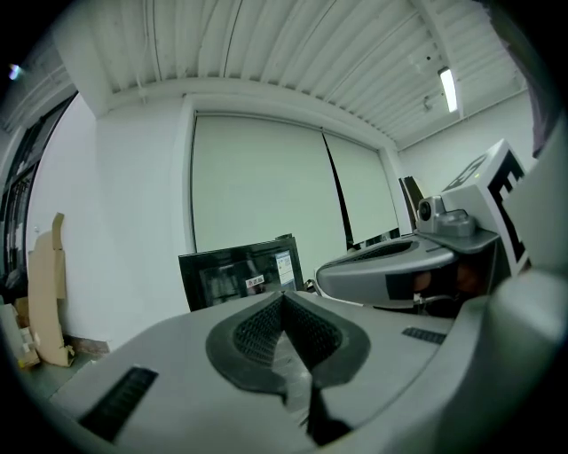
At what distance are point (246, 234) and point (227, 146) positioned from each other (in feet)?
3.13

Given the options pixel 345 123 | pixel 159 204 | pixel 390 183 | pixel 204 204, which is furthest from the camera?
pixel 390 183

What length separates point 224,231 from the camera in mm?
1086

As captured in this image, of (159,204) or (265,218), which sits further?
(265,218)

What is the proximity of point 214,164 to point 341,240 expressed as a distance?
1707mm

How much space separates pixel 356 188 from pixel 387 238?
1.26 meters

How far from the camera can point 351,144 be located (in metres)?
2.17

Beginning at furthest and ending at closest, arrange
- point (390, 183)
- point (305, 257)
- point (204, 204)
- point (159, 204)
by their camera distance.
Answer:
point (390, 183)
point (305, 257)
point (204, 204)
point (159, 204)

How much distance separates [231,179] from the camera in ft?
3.93

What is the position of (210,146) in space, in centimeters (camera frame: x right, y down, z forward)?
(-74.4, -81.0, 116.2)

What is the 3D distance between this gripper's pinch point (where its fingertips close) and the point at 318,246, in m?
1.45

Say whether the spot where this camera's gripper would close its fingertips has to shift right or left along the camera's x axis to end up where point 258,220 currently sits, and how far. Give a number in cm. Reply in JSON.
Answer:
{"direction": "left", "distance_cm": 24.0}

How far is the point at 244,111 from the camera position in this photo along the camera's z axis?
1.34 meters

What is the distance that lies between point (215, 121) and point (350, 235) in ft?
7.44

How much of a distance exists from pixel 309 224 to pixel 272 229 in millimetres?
443

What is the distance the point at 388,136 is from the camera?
2.51 metres

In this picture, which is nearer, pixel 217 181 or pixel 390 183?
pixel 217 181

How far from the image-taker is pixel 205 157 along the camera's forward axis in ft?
3.69

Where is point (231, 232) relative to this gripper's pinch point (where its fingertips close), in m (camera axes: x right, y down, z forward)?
(-0.456, 0.010, 0.998)

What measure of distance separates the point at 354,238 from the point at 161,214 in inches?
85.41

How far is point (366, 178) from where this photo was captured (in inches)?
85.12

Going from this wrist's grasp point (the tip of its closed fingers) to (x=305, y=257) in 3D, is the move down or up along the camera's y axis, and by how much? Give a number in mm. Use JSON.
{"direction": "down", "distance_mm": 293}

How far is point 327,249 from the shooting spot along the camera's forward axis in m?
1.54

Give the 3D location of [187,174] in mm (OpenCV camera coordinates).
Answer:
(-837, -449, 987)

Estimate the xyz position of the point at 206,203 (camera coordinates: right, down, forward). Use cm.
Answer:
(-66.7, -19.0, 106.2)

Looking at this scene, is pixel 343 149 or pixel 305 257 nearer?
pixel 305 257

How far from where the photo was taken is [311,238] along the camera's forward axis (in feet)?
4.84
